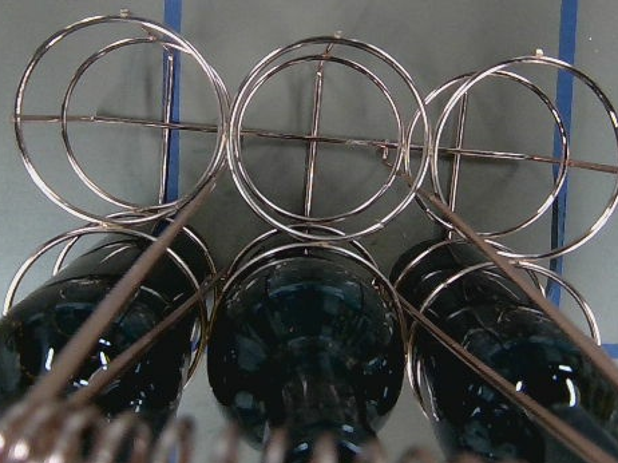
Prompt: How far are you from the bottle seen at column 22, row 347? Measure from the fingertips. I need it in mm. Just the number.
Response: 121

